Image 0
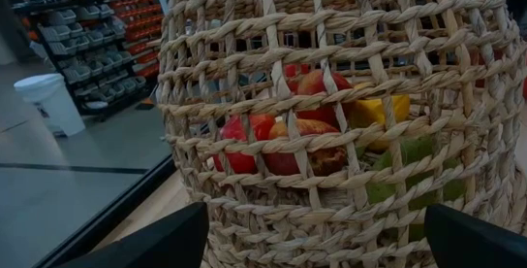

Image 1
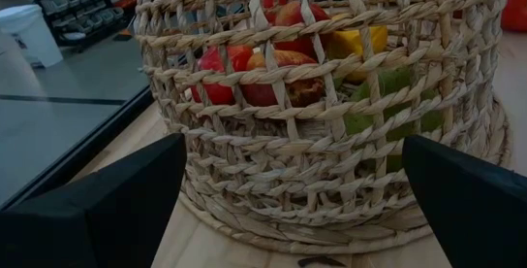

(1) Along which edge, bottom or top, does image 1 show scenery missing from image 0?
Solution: Bottom.
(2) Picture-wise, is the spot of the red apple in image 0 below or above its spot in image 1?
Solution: Below.
